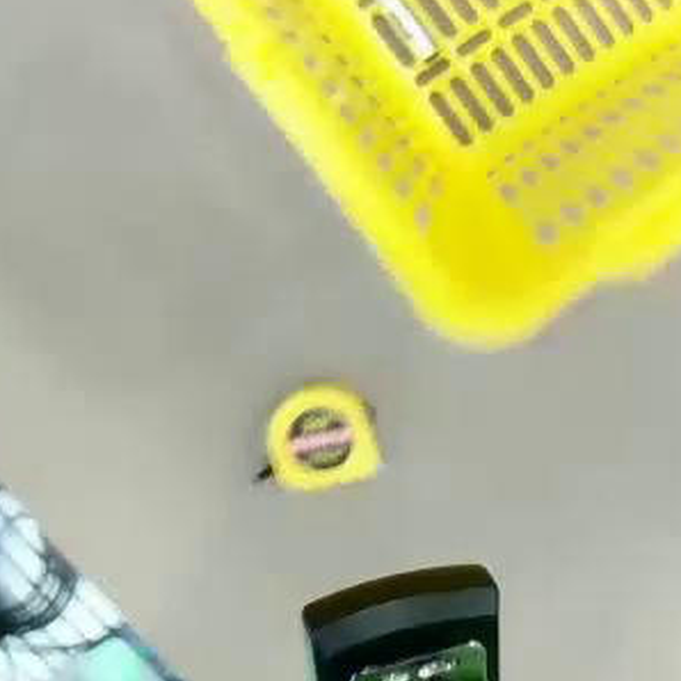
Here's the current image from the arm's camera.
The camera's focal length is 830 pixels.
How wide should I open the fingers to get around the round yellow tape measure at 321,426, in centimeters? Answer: 6.4
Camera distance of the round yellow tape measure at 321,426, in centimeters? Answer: 47.1
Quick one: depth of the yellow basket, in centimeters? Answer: 41.8
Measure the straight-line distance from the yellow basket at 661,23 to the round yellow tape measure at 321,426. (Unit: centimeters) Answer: 30.0
